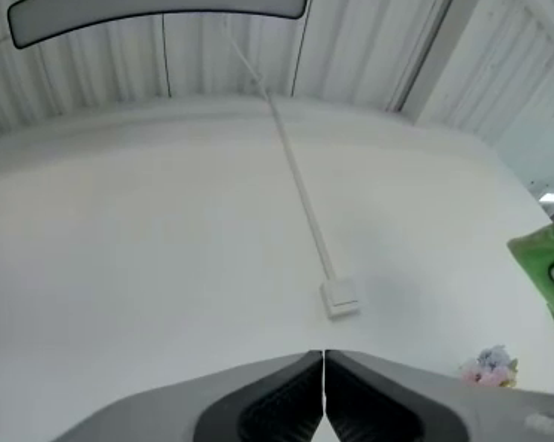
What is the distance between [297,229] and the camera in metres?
0.685

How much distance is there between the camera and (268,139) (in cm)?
98.8

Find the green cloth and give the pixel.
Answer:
[550,265]

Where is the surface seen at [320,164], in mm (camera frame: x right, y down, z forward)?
(176, -237, 911)

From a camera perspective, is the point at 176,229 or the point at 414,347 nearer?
the point at 414,347

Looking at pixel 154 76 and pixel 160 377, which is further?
pixel 154 76

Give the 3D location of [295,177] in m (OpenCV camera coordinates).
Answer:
(0.066, -0.162, 0.837)

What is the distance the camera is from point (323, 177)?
0.858 m

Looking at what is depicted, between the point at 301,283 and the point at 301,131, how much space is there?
0.779m

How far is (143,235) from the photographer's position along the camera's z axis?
62.9 cm

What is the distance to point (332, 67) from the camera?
1218mm

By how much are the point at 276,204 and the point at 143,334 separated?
518mm

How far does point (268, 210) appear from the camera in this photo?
2.379 feet

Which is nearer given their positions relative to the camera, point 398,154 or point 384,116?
point 398,154

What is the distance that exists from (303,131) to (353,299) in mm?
848

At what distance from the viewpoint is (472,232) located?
2.500 feet

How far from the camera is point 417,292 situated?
57.1 cm

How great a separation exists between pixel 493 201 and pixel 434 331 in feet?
3.487
